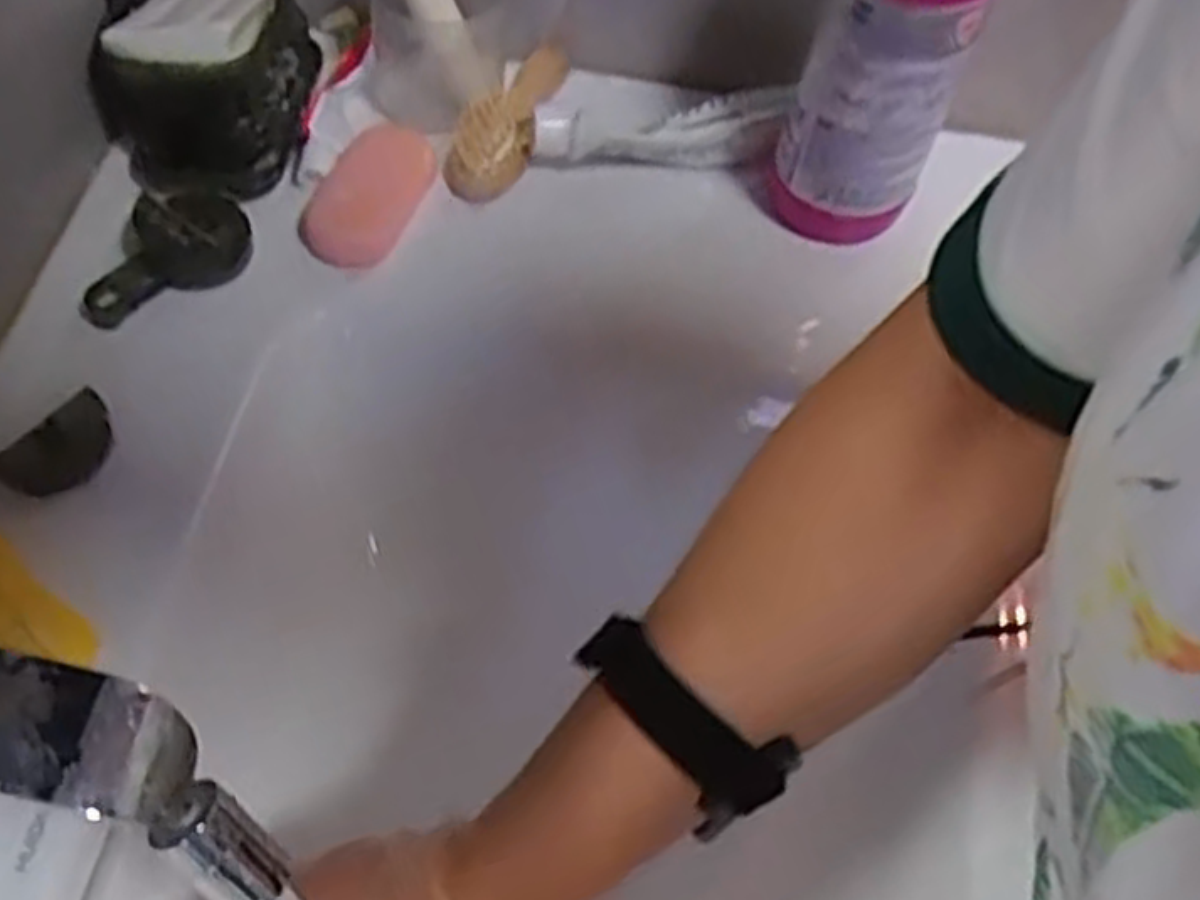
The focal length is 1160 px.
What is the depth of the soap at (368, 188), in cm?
60.8
